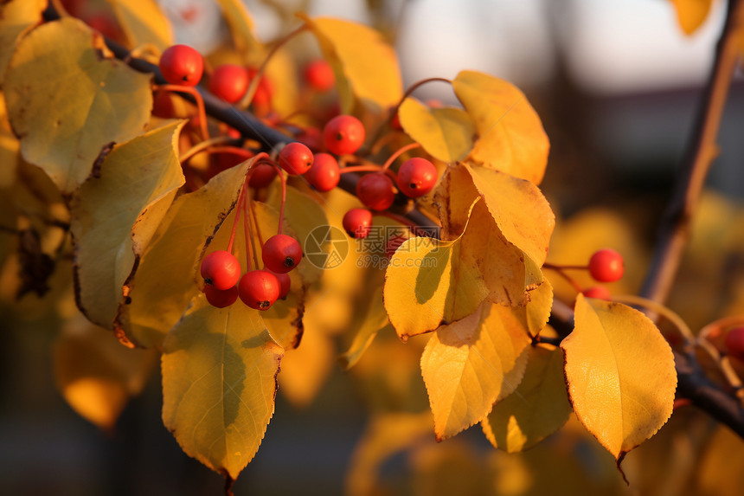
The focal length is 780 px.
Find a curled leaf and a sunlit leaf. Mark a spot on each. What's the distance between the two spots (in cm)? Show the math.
Curled leaf: pixel (618, 374), depth ≈ 17.9 cm
Sunlit leaf: pixel (122, 216), depth ≈ 18.3 cm
Difference in the image plane ≈ 12.0 cm
Depth difference = 18.3 - 17.9 = 0.4 cm
Distance = √(difference in the image plane² + depth difference²) = √(12.0² + 0.4²) = 12.0 cm
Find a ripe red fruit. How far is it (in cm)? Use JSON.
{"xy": [343, 134], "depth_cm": 21.0}
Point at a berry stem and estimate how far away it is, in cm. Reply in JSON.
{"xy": [659, 312], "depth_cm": 22.5}
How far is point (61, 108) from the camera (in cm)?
19.9
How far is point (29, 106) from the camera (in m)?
0.200
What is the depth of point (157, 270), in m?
0.187
